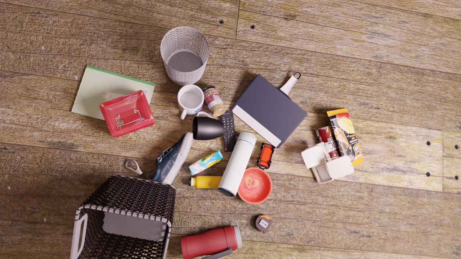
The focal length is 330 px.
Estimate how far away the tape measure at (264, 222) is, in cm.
118.0
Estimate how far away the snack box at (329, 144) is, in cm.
123.7
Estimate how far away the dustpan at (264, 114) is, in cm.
125.2
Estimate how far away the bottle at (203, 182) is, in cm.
117.3
